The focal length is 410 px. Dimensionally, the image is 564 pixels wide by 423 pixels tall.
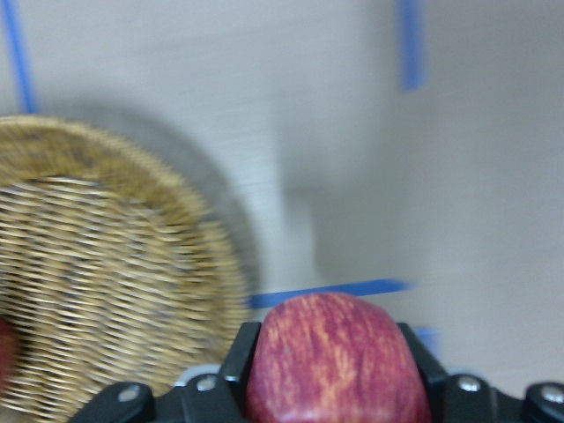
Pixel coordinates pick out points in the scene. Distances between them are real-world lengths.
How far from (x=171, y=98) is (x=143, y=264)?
110mm

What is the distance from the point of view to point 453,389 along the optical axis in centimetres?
10.7

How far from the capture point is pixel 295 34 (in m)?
0.253

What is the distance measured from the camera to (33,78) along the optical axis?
0.865 ft

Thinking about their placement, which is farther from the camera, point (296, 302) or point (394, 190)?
point (394, 190)

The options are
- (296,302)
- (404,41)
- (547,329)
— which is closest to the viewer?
(296,302)

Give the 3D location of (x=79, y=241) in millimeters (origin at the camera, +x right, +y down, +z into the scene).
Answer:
(-137, 20, 270)

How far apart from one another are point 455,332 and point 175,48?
0.857 ft

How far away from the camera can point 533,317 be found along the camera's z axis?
0.890 feet

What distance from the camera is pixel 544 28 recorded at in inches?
9.69

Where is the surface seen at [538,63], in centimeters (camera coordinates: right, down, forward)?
(15.5, -9.1, 24.9)

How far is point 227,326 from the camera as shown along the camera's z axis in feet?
0.875

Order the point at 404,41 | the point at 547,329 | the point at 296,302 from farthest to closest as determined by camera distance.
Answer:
the point at 547,329 > the point at 404,41 > the point at 296,302

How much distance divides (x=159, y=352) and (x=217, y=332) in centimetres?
4.3

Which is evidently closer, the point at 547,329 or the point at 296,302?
the point at 296,302

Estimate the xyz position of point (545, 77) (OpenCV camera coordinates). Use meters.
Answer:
(0.160, -0.082, 0.250)

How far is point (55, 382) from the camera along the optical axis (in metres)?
0.287

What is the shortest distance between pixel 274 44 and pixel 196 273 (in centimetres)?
15.4

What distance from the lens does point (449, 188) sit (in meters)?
0.262

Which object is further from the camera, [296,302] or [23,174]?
[23,174]

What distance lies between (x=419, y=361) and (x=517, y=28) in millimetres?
223

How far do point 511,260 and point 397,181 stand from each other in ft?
0.303

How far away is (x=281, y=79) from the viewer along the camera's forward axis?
10.13 inches
